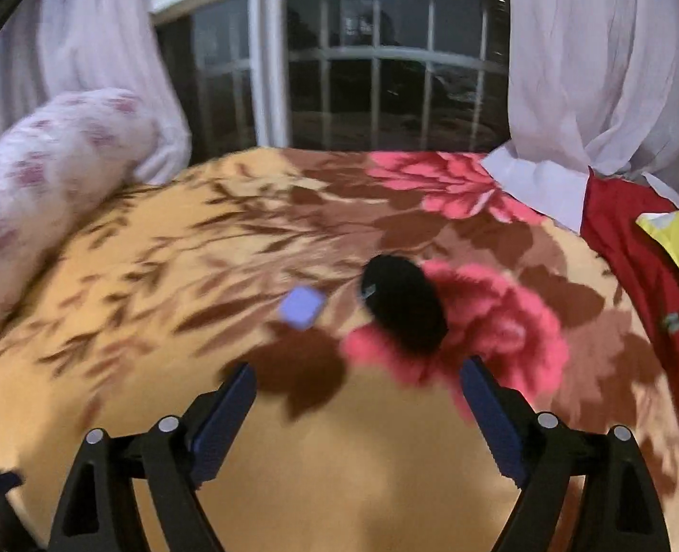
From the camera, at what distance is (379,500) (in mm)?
140

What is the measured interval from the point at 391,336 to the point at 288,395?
0.319 feet

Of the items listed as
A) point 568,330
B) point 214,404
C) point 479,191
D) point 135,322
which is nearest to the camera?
point 214,404

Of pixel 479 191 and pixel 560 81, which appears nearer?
pixel 560 81

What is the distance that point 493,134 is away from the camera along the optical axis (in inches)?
20.57

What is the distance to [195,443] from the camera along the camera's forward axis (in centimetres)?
6.5

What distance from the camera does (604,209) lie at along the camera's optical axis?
0.287 metres

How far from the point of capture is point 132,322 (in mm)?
257

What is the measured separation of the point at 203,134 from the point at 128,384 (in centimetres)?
69.6

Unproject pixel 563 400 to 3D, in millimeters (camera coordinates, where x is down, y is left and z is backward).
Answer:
(102, -182, -173)

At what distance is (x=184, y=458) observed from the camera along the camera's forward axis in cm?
6.1

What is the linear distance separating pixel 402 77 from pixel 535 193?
0.362 m

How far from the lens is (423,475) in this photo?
151 millimetres

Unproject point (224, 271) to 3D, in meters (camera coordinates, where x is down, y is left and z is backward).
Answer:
(-0.006, 0.127, -0.306)

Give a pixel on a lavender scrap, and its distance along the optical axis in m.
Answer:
(302, 308), 0.248 m

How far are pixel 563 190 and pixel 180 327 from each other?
0.526 m

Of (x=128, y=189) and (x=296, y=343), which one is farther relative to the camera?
(x=128, y=189)

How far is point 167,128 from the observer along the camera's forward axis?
0.527m
